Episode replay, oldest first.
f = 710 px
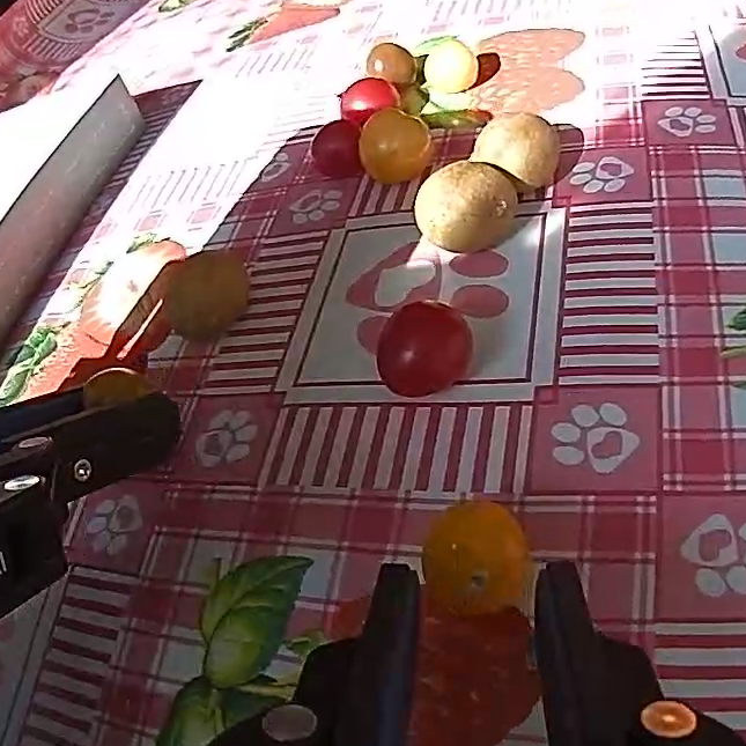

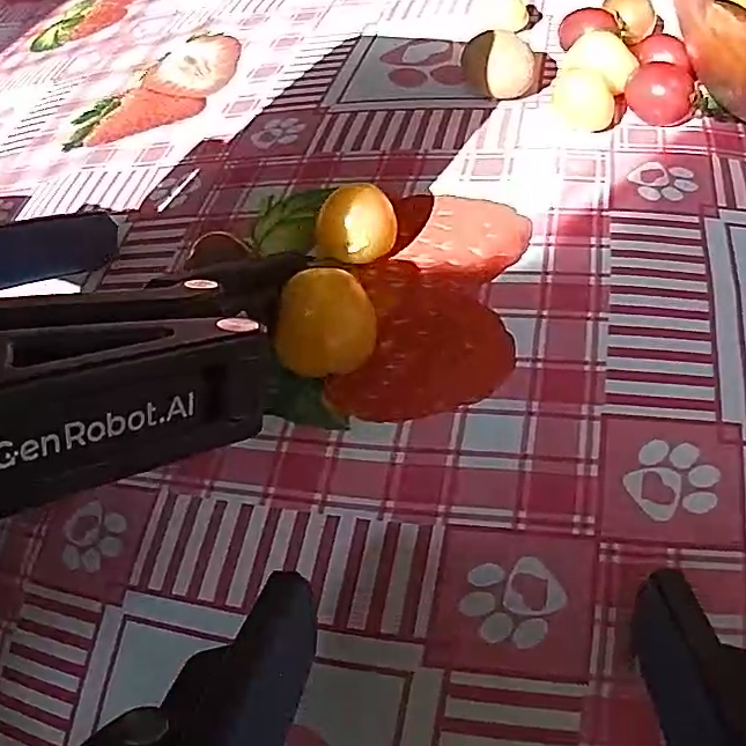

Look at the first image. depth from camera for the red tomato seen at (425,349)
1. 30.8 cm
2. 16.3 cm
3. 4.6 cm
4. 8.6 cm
2. 16.3 cm
